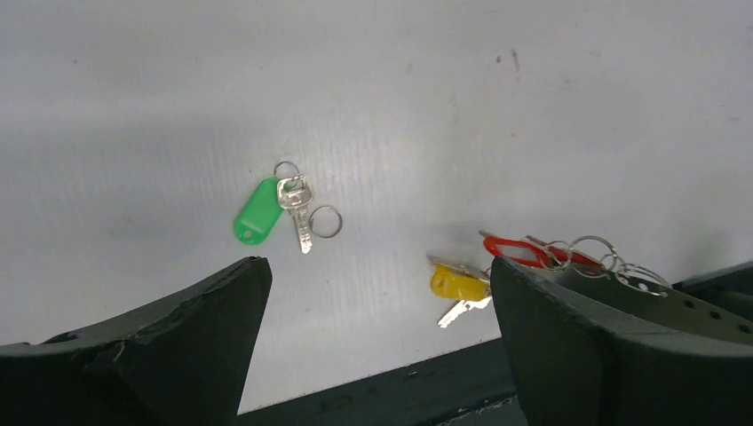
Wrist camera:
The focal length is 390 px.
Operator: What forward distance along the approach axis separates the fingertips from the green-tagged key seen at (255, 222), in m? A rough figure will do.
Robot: Roughly 0.08 m.
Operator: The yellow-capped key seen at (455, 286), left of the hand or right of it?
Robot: Right.
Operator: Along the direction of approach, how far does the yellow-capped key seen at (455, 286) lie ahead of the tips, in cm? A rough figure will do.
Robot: Roughly 7 cm.
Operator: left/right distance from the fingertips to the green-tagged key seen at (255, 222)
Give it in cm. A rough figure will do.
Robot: 8 cm to the left.
